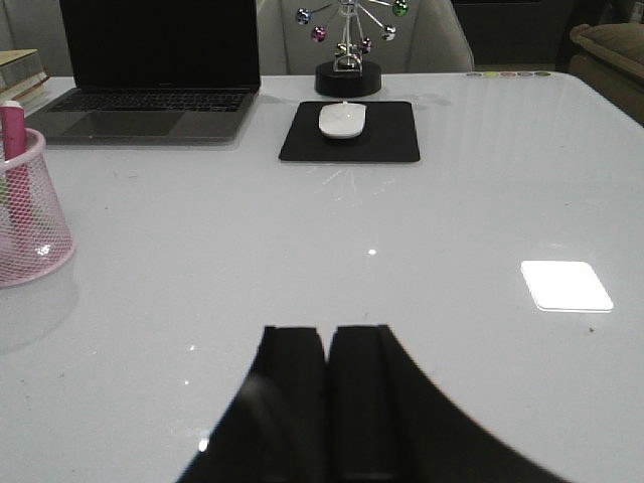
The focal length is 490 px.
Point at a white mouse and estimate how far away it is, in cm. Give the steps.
Location: (340, 121)
Endpoints: (319, 120), (364, 120)
Size in pixels = 364 - 319 = 45 px
True size ≈ 5.7 cm
Depth = focal length * true size / size in pixels = 490 * 5.7 / 45 = 62.1 cm
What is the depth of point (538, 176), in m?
0.525
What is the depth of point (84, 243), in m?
0.440
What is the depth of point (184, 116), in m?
0.681
